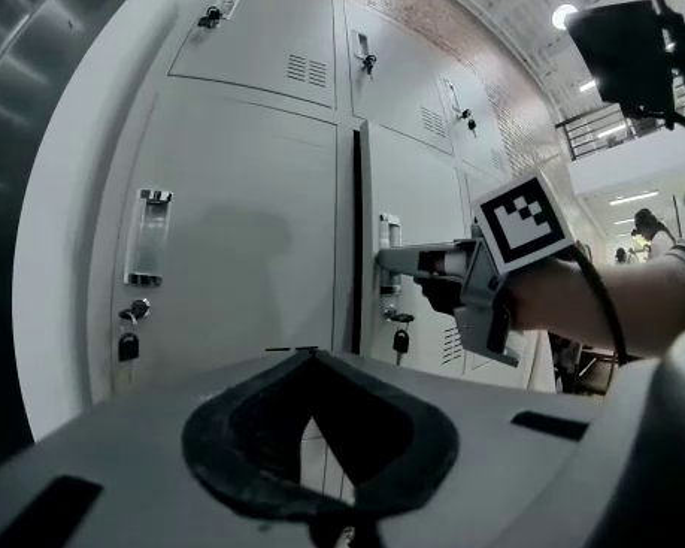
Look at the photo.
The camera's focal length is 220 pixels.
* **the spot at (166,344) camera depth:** 19.3cm
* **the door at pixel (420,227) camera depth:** 36.6cm
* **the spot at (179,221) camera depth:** 20.1cm
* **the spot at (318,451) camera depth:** 26.8cm
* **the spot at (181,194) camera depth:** 20.1cm
